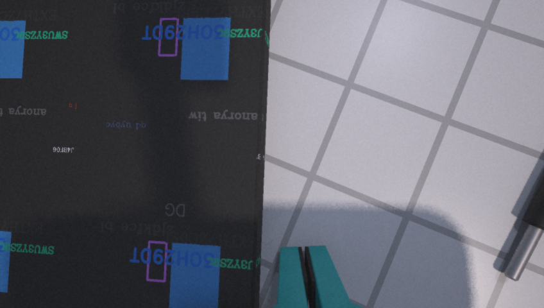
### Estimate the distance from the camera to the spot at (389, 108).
In this image, the depth of the spot at (389, 108) is roughly 11.8 centimetres.

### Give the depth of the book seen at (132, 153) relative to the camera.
Relative to the camera, the book seen at (132, 153) sits at a depth of 11.7 centimetres.

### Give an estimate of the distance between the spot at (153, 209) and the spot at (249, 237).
The actual distance between the spot at (153, 209) and the spot at (249, 237) is close to 3.3 centimetres.

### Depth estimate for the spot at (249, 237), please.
The distance between the lens and the spot at (249, 237) is 11.1 centimetres.

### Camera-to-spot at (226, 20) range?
The spot at (226, 20) sits 11.5 centimetres from the camera.

